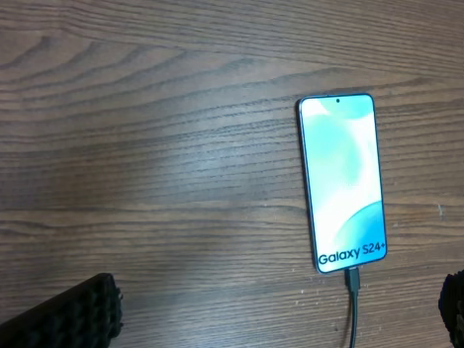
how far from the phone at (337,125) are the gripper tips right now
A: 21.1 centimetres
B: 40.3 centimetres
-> A
